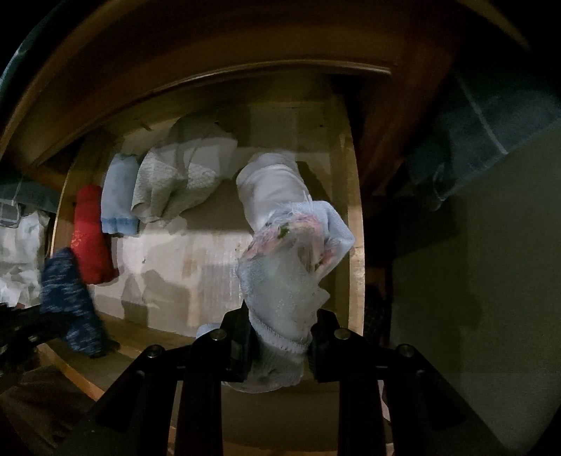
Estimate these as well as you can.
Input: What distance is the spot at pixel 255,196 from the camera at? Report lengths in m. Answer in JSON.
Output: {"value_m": 0.167}
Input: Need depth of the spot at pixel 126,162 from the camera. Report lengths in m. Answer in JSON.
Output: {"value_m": 0.201}
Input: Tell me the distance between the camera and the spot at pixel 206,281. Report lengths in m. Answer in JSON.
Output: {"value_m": 0.206}
